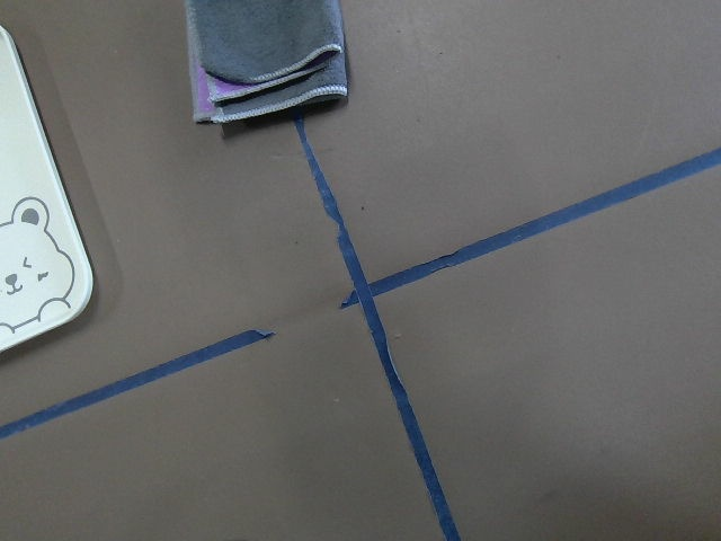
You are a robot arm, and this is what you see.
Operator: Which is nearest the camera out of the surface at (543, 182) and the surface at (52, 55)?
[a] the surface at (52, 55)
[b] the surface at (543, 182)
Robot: b
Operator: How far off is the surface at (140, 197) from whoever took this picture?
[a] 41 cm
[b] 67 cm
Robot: a
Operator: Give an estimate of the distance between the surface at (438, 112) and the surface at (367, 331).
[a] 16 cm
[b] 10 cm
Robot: a
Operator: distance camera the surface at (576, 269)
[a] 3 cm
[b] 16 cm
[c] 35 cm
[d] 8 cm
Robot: c
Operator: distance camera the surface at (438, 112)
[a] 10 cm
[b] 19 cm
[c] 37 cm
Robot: c
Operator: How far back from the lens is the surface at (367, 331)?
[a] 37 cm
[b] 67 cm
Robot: a
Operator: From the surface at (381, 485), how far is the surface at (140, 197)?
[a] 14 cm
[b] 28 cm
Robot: b
